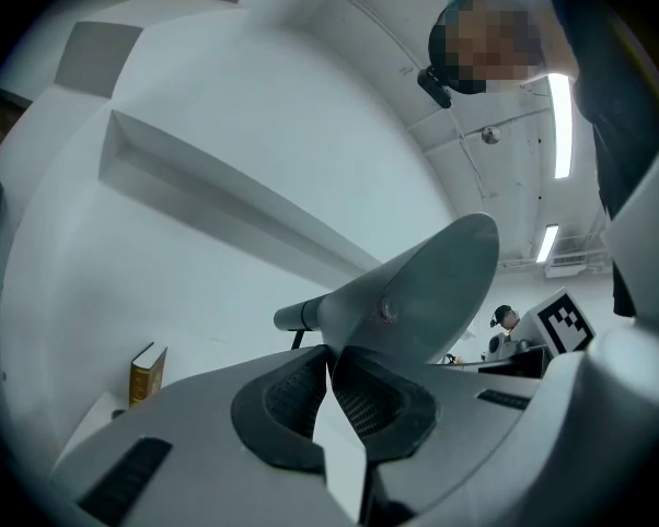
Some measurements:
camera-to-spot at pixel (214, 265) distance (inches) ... 17.4
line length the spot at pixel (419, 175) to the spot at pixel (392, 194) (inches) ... 28.0
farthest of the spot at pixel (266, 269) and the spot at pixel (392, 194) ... spot at pixel (392, 194)
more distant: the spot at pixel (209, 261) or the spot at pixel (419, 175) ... spot at pixel (419, 175)
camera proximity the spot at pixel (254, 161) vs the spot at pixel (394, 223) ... spot at pixel (254, 161)
